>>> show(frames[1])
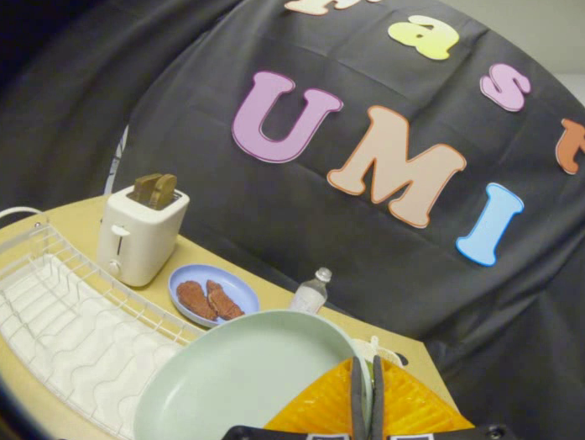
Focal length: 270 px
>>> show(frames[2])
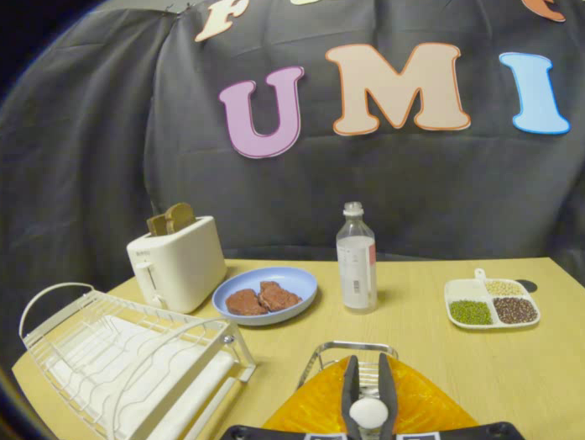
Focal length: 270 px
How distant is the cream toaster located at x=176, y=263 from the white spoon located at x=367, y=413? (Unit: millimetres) 470
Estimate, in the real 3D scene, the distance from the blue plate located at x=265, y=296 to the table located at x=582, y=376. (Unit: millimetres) 525
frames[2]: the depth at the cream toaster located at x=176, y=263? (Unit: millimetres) 475
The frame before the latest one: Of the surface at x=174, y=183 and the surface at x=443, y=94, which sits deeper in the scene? surface at x=443, y=94
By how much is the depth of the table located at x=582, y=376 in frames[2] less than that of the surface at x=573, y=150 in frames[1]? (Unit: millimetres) 489
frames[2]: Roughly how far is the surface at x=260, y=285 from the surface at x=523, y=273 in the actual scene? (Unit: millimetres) 539
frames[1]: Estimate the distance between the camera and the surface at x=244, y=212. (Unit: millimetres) 844
